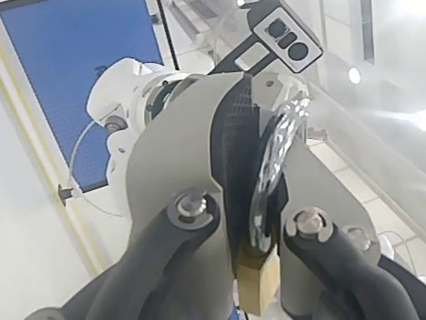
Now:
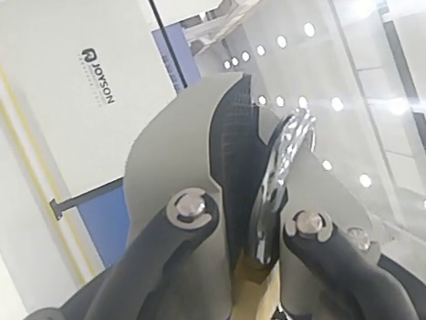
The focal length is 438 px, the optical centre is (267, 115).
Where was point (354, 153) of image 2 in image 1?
[295, 12]
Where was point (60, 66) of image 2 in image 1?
out of view
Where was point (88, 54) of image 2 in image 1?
out of view
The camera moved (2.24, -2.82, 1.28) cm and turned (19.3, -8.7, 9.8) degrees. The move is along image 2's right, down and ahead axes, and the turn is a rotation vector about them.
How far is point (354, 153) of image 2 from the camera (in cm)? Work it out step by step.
Same point in image 1: (295, 12)
Lens distortion: small
Corrected for the turn = (295, 12) rotated by (-19.3, 8.7, -9.8) degrees = (356, 152)
Shift in x = 356 - 354 = 2 px, too small to triangulate
Depth by eye ≈ 676.5 cm
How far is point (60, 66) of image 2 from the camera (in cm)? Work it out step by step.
Same point in image 1: out of view, so can't triangulate
Depth by eye ≈ 288.8 cm
